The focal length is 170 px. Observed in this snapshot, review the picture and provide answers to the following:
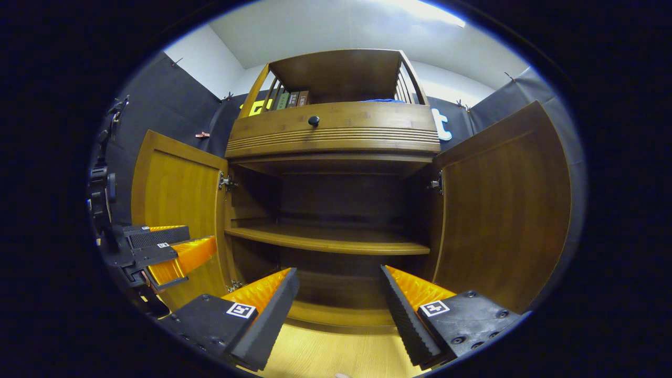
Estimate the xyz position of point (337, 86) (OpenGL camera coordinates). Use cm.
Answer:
(0.4, 62.3, -71.0)

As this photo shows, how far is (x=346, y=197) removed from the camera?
27.57 inches

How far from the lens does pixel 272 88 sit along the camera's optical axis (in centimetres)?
63.1

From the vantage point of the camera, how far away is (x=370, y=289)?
23.94 inches

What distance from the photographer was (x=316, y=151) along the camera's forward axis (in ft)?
1.20

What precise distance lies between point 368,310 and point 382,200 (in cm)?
49.3

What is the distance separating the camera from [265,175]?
0.61 m

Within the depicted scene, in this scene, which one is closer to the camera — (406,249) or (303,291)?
(406,249)

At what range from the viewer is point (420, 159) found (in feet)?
1.10

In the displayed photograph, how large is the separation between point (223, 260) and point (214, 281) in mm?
87

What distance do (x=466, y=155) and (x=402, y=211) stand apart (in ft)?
1.59

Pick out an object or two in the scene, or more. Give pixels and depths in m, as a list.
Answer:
- bare inner shelf [331,238]: 0.452 m

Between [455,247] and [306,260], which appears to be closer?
[455,247]

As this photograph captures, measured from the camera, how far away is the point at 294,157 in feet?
1.26

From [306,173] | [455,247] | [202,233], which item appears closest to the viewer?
[455,247]

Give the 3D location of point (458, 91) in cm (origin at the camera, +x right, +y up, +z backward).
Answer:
(121.0, 115.4, -103.9)

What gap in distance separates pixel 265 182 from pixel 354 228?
40.2cm

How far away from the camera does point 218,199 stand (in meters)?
0.37
